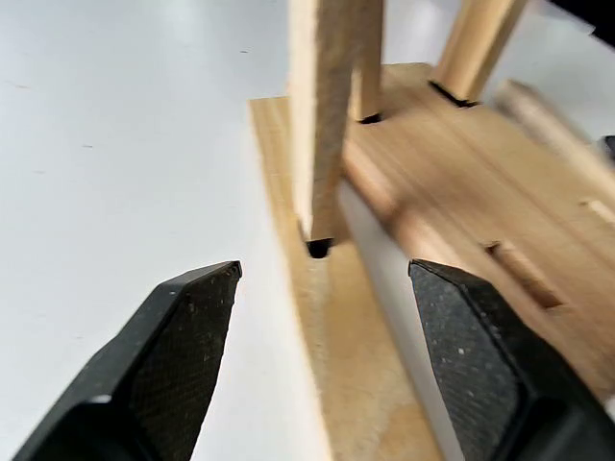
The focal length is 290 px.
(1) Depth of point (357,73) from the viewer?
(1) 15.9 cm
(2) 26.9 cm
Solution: (1) 15.9 cm
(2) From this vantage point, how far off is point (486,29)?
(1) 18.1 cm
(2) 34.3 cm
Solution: (1) 18.1 cm
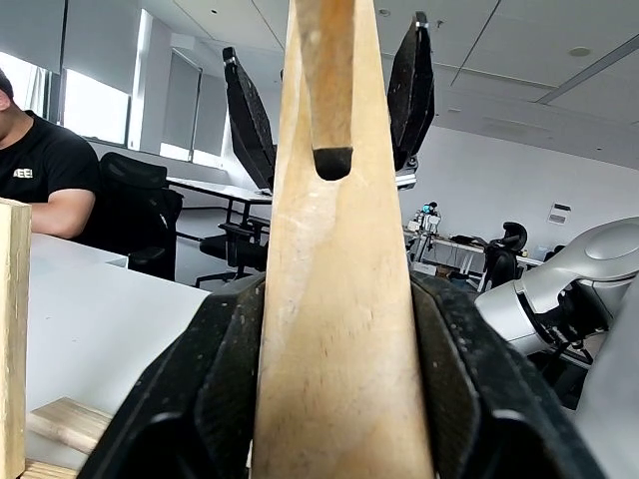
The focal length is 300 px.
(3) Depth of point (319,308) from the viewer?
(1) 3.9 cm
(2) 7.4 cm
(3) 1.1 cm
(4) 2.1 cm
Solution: (2) 7.4 cm
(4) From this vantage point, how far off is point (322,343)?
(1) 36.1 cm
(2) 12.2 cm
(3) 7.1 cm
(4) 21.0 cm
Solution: (3) 7.1 cm
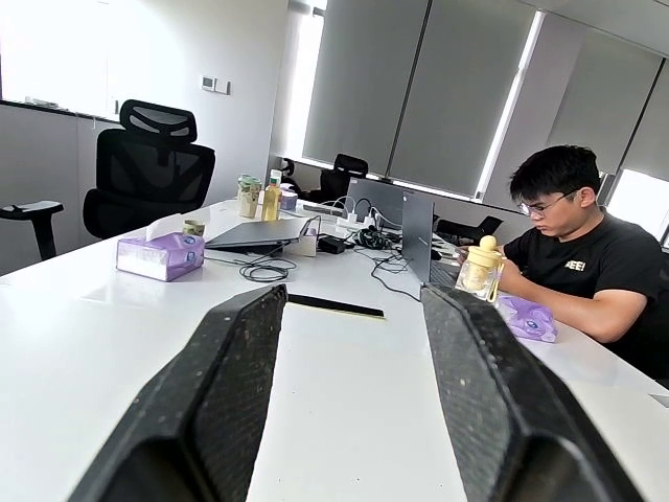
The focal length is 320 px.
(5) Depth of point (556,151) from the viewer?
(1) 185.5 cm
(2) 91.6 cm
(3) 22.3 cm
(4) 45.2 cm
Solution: (2) 91.6 cm
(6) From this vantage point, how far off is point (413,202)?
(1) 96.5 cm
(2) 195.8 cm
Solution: (1) 96.5 cm
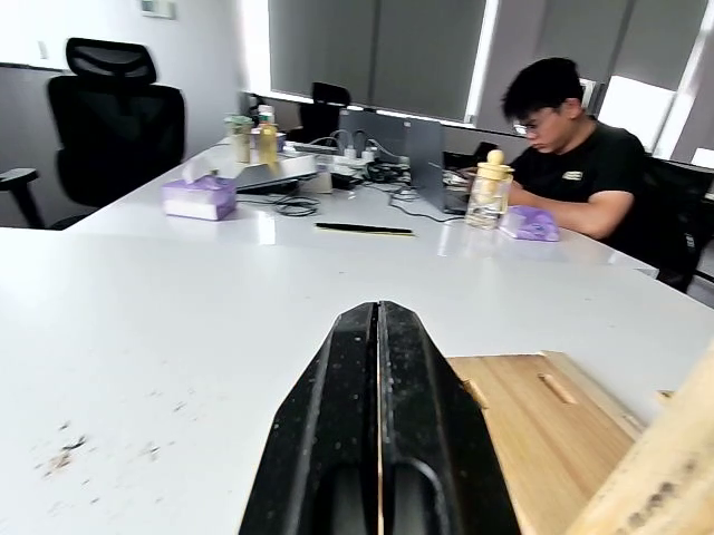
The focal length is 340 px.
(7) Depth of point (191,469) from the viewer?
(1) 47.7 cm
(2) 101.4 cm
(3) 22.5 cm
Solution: (3) 22.5 cm
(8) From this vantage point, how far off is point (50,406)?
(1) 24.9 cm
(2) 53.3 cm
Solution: (1) 24.9 cm
